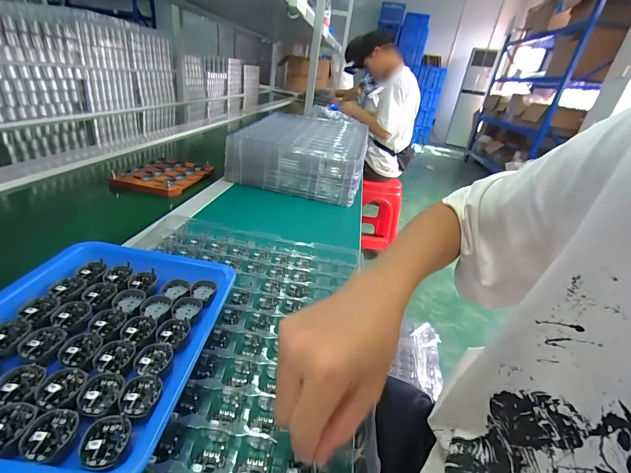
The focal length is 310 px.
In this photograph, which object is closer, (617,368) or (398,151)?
(617,368)

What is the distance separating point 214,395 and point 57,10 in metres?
1.331

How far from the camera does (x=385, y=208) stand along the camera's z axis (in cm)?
203.7

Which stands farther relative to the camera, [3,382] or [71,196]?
[71,196]

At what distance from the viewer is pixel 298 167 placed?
2.208 feet

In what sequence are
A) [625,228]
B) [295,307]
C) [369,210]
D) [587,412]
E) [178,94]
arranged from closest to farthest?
[625,228], [587,412], [295,307], [178,94], [369,210]

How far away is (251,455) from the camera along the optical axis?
0.747 ft

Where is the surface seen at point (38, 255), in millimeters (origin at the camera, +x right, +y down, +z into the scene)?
(-919, 63, 1037)

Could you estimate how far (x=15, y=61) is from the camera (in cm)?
86.0

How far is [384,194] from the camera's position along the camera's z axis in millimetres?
1843

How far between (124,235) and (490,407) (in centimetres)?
123.9

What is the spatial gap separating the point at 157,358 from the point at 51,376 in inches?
2.57

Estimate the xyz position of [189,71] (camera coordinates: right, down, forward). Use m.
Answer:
(-0.704, -0.921, 1.746)

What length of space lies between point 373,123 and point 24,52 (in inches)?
54.77

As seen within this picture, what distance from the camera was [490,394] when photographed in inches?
11.39

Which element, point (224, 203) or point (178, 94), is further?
point (178, 94)

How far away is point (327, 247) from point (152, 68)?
1.491m

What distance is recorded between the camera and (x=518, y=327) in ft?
0.821

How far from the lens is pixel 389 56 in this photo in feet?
6.032

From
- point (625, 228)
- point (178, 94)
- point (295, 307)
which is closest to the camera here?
point (625, 228)

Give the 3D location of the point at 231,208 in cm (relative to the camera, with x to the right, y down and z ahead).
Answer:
(-18.3, -6.1, 68.1)

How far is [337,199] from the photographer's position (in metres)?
0.690

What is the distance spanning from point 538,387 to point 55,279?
434 millimetres
